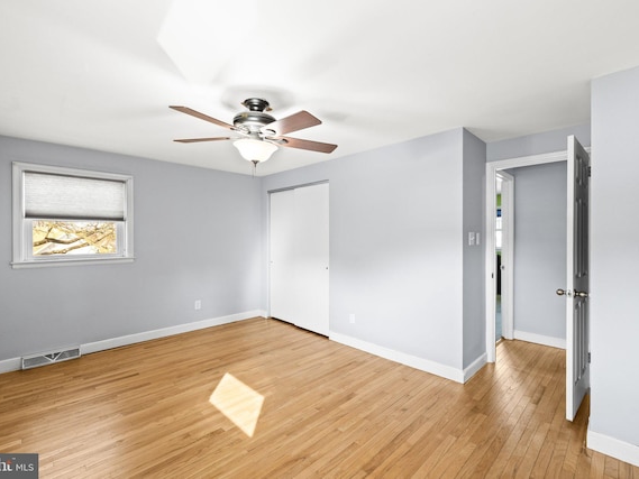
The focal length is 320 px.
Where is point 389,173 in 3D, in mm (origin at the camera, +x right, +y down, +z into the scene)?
(787, -748, 3583)

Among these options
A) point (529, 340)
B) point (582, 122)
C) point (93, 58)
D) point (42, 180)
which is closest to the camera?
point (93, 58)

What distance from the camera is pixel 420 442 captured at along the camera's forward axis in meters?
2.15

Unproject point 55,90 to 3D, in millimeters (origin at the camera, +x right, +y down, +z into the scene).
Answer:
(-1856, -1050, 2234)

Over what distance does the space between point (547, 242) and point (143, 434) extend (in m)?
4.66

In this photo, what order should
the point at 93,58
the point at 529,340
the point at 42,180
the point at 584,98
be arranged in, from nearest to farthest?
the point at 93,58, the point at 584,98, the point at 42,180, the point at 529,340

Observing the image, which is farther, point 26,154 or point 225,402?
point 26,154

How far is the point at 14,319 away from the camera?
10.8 ft

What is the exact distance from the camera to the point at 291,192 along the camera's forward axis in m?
4.95

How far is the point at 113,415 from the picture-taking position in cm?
245

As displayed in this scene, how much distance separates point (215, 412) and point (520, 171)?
176 inches

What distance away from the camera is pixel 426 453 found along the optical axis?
2036 mm

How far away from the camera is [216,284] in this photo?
4.88 m

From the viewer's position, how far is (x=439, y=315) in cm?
317

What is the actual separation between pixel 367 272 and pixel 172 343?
105 inches

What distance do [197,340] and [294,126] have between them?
3.31 metres

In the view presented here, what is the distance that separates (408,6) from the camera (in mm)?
1414

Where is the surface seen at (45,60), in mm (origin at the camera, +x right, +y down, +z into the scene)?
(-1595, -1046, 1850)

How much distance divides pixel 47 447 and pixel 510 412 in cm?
332

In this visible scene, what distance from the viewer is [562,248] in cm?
386

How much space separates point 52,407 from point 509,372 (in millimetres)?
4156

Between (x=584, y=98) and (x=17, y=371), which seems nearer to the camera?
(x=584, y=98)

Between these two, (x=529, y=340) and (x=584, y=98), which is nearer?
(x=584, y=98)
